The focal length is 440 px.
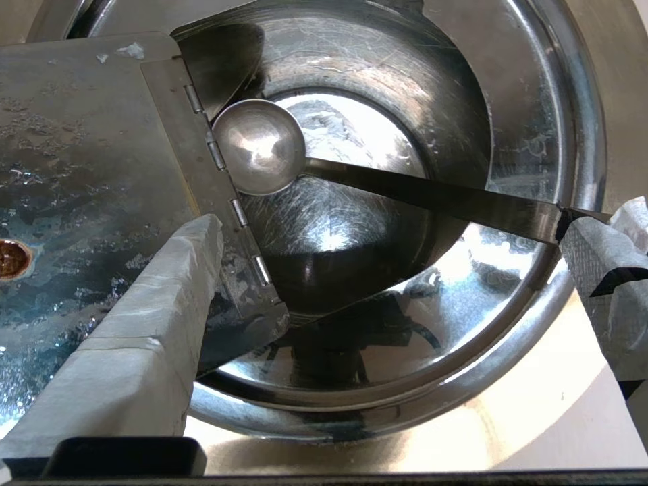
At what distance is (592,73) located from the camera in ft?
0.579

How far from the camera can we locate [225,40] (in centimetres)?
19.5

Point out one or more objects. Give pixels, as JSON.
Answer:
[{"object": "ladle", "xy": [258, 145]}]

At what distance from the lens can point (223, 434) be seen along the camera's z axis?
18.5 cm

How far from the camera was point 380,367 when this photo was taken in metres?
0.190

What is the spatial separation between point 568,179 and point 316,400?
0.146 m

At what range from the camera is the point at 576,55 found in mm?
177

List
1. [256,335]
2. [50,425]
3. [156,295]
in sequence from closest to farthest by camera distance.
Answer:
[50,425]
[156,295]
[256,335]

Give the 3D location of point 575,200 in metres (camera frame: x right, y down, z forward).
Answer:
(0.110, -0.018, 0.181)

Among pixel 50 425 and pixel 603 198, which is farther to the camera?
pixel 603 198

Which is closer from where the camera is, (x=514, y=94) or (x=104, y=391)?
(x=104, y=391)

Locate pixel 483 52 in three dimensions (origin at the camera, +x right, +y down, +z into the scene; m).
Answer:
(0.071, -0.084, 0.187)

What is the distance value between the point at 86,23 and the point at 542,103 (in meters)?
0.197

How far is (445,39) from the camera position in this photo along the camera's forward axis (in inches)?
7.32

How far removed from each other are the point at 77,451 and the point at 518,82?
20.0 centimetres

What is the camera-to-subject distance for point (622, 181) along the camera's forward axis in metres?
0.176

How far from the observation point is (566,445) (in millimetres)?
193

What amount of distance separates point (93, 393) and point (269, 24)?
0.171m
